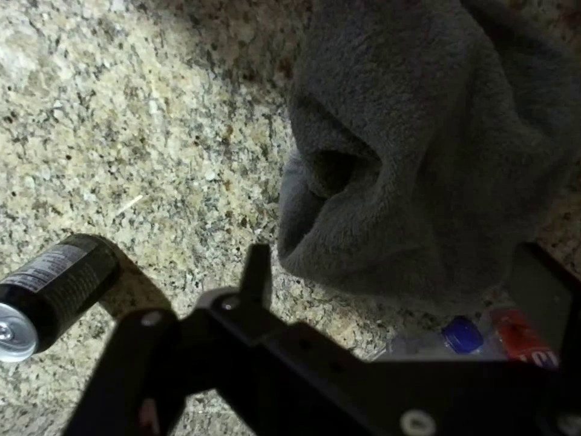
Question: is there a black can here
Return a boolean.
Answer: true

Question: Looking at this photo, what's the depth of the spot at (x=426, y=94)?
Answer: 255 mm

